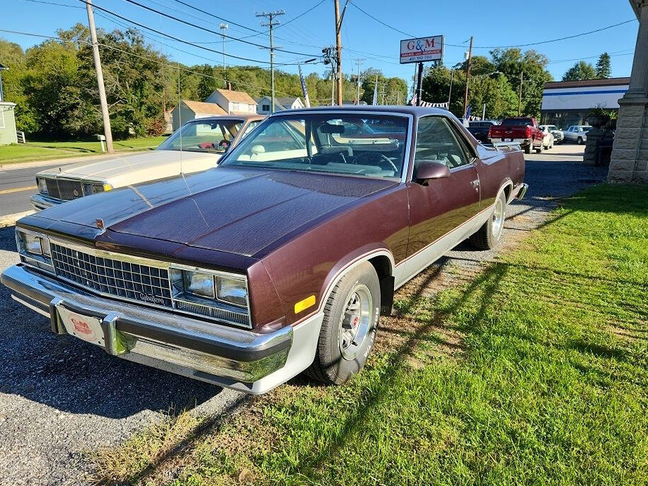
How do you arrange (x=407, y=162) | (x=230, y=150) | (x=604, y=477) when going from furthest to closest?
1. (x=230, y=150)
2. (x=407, y=162)
3. (x=604, y=477)

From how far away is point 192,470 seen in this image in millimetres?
2161

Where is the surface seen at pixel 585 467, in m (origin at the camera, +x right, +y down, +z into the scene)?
(1.19, 1.02, 2.13)

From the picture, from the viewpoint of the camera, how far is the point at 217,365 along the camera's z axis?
2.16 meters

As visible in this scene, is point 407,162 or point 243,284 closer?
point 243,284

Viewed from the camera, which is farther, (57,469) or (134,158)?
(134,158)

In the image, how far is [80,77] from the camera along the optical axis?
4398 cm

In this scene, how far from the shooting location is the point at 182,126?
7.42 m

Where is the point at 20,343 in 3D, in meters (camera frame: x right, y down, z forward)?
(-2.19, 0.73, 3.34)

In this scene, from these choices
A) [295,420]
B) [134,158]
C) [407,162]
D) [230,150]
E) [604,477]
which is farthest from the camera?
[134,158]

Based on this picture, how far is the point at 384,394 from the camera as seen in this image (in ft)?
8.81

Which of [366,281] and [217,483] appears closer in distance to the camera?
[217,483]

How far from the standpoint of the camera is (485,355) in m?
3.10

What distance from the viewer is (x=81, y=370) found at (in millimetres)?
3015

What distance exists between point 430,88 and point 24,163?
61.0 metres

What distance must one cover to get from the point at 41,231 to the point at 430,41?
1756 inches

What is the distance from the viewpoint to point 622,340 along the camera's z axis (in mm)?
3364

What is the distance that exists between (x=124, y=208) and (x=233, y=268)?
1.13 m

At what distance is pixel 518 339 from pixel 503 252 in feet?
8.05

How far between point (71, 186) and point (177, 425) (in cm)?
394

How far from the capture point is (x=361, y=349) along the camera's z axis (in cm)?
296

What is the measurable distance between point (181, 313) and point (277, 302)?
0.49m

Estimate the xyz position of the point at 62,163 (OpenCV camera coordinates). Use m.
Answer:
(-11.71, -3.57, 20.73)
